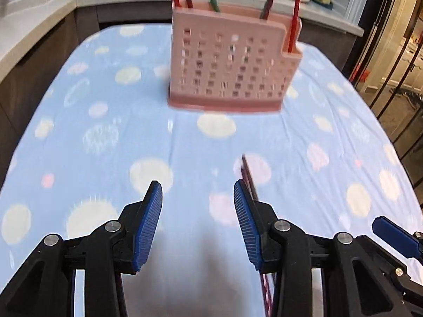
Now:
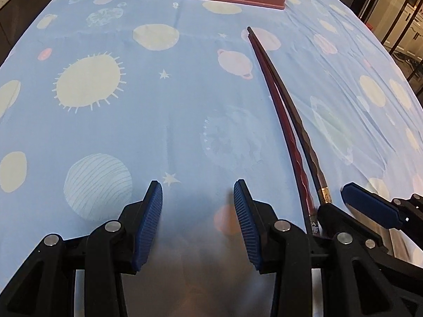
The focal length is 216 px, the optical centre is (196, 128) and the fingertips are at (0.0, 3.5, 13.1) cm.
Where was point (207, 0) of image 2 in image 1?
[202, 114]
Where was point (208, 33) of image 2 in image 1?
[200, 171]
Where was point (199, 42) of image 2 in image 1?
[191, 186]
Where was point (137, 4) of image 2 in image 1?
[132, 121]
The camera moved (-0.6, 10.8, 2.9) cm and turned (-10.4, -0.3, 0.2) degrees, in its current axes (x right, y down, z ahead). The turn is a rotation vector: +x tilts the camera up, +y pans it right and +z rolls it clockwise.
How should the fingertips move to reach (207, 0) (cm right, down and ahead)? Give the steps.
In image 1: (202, 114)
Lens distortion: too large to triangulate
Estimated depth ≈ 27.2 cm
Right of the camera ≈ 1.6 cm
Down from the camera ≈ -18.5 cm
Offset = (right, down, depth) - fingertips = (1.6, -18.5, 27.2) - (0.0, 3.5, 13.1) = (1.6, -22.0, 14.1) cm
Between the fingers? no
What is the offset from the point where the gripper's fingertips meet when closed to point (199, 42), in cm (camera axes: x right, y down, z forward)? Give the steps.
In image 1: (191, 186)
Lens distortion: small
With the camera's turn undone = (191, 186) rotated by (10.4, 0.3, -0.2) degrees = (192, 146)
Disparity in y = 146 - 42 = 104 px
Pixels from centre = 146 - 128 = 18 px
Depth = (focal length * move down - pixels from centre * move ahead) / disparity = (216 * 10.8 - 18 * 2.9) / 104 = (2332.8 - 52.2) / 104 = 2280.6 / 104 = 21.9 cm
Right of the camera ≈ 0.3 cm
Down from the camera ≈ -9.2 cm
Offset = (right, down, depth) - fingertips = (0.3, -9.2, 21.9) - (0.0, 3.5, 13.1) = (0.3, -12.7, 8.8) cm
Between the fingers? no
